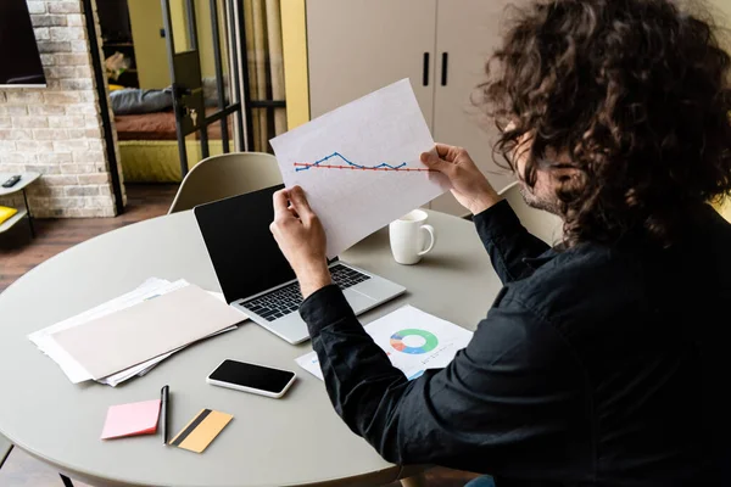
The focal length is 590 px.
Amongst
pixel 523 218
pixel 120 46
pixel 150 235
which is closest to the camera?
pixel 150 235

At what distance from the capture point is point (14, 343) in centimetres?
109

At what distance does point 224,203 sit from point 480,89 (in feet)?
1.87

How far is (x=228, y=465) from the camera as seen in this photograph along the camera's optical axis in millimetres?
800

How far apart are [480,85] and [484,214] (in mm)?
396

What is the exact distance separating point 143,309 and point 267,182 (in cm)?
107

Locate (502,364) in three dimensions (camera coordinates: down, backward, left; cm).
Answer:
(14, -67, -16)

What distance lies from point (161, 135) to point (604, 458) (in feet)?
14.6

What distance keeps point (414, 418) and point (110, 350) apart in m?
0.59

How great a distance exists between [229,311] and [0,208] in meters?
2.96

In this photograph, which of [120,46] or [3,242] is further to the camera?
[120,46]

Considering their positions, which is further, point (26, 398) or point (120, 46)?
point (120, 46)

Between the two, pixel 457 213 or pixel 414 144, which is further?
pixel 457 213

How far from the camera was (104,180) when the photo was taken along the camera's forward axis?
3.76 m

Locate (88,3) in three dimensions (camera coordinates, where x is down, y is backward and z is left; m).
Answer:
(-1.40, -3.45, 1.61)

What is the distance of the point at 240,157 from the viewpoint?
218 centimetres

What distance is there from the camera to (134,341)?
1.07 meters

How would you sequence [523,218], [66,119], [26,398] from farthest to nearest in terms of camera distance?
[66,119]
[523,218]
[26,398]

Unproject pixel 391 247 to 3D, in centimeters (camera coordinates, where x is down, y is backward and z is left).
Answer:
(1, -140, -6)

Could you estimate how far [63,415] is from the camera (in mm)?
897

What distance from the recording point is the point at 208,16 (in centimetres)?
309

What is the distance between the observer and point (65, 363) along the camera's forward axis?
1013mm

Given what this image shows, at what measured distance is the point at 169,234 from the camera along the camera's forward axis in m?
1.55
